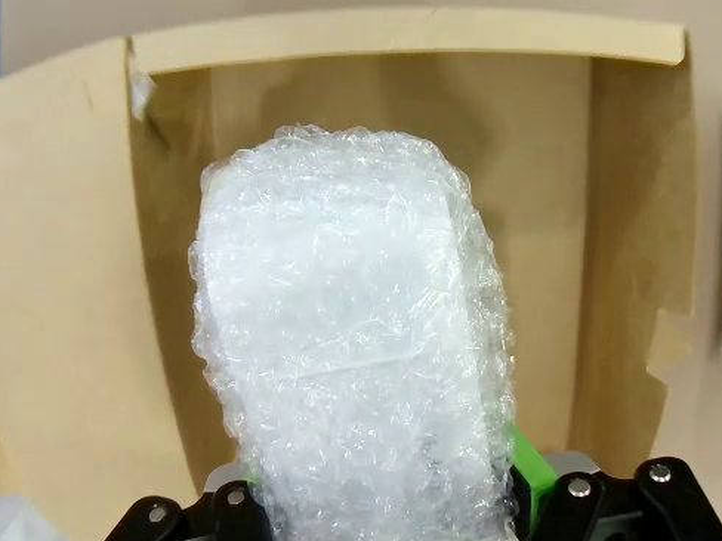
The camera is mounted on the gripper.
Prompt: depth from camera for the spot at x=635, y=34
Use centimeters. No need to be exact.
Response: 14 cm

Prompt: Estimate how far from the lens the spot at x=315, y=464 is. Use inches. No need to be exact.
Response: 4 in

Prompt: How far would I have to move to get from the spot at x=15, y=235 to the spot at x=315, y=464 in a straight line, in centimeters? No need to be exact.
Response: 16 cm

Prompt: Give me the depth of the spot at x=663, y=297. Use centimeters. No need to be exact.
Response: 18 cm

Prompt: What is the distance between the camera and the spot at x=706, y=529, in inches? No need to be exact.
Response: 3 in

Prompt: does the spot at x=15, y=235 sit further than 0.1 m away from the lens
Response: yes

